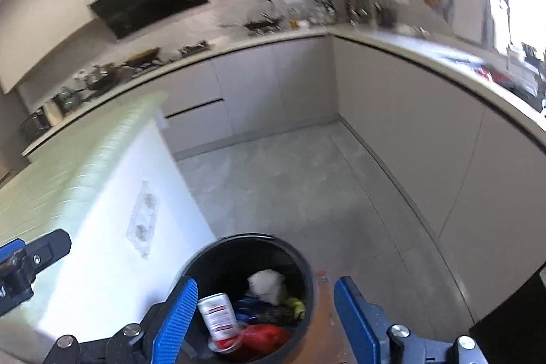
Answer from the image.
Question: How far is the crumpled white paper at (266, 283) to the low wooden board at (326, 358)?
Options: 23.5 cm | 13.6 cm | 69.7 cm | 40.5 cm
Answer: 23.5 cm

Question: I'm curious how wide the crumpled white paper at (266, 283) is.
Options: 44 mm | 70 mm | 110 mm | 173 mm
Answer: 70 mm

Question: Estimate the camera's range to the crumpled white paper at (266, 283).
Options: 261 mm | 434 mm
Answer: 434 mm

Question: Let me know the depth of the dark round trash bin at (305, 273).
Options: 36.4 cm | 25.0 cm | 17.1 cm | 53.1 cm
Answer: 36.4 cm

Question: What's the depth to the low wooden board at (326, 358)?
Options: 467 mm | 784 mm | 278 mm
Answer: 467 mm

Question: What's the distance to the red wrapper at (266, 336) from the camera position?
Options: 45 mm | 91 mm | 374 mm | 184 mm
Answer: 374 mm

